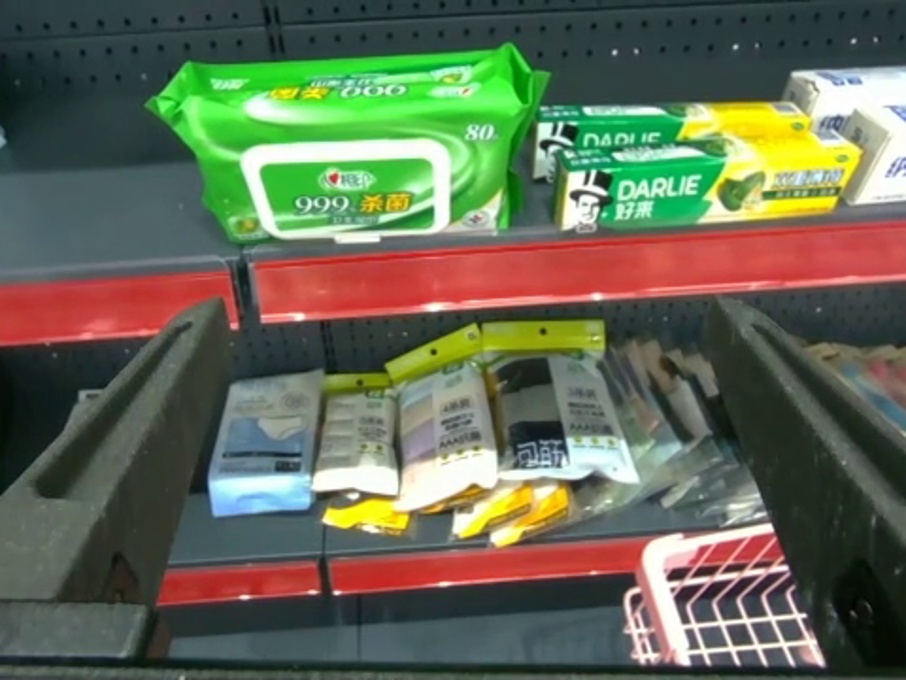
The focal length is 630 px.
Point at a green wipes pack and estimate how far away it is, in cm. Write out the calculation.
Location: (355, 150)
Edge pixels: (198, 155), (522, 138)
Size in the image = sqrt((522 - 198)^2 + (155 - 138)^2) = 324 px
Physical size: about 17.7 cm
Depth = focal length * physical size / size in the image = 630 * 17.7 / 324 = 34.4 cm
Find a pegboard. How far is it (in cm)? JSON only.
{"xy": [859, 314], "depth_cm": 88.0}
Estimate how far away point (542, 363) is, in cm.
76.5
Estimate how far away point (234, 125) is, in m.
0.329
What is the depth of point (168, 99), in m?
0.348
